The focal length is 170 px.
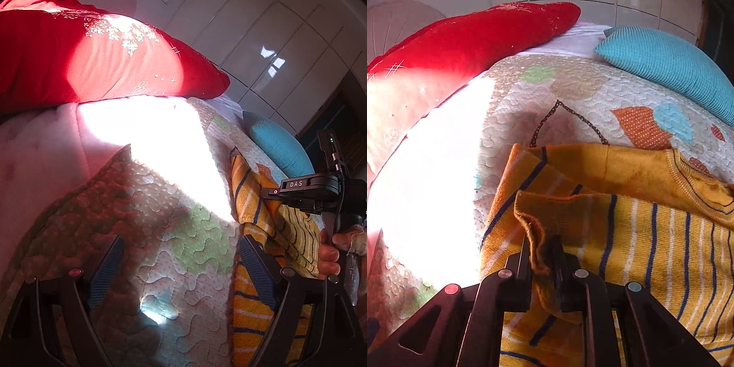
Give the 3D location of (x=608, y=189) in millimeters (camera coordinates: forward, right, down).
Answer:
(170, 59, 6)

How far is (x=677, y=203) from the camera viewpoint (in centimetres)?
14.9

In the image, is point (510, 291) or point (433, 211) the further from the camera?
point (433, 211)

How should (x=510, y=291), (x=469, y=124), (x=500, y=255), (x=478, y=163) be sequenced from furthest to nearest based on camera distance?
(x=469, y=124) → (x=478, y=163) → (x=500, y=255) → (x=510, y=291)

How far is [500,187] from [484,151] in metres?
0.08

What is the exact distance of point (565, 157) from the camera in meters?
0.19

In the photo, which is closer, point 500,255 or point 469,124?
point 500,255

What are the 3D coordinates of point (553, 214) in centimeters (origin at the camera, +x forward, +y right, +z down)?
(12.8, 0.2, 2.3)

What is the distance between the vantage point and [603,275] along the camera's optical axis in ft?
0.35

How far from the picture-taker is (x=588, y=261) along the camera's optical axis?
0.369 ft

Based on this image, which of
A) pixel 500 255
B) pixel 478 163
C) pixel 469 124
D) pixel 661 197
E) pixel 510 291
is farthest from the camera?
pixel 469 124

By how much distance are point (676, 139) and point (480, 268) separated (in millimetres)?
300

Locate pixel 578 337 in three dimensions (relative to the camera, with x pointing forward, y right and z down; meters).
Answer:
(0.085, 0.022, 0.108)

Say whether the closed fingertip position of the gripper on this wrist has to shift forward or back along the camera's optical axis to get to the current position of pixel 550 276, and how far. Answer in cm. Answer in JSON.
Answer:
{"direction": "back", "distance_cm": 3.4}

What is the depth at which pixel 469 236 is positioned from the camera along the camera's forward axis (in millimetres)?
154

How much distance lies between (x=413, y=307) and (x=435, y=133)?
25.6 centimetres

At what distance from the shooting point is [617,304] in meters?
0.06

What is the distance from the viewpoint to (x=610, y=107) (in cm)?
23.6

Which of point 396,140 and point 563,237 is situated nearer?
point 563,237

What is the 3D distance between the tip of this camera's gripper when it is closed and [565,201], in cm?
3.7

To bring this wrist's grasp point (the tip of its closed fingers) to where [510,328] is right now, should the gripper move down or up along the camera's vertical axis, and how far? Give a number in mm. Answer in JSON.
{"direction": "down", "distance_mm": 58}

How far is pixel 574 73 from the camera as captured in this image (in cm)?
27.9

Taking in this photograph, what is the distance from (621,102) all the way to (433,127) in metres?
0.32

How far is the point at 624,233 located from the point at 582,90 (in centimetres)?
23.1

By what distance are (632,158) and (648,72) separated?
239 millimetres

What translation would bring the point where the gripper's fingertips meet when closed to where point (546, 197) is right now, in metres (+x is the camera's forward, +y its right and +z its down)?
(0.008, 0.004, -0.034)

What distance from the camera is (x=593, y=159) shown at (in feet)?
0.60
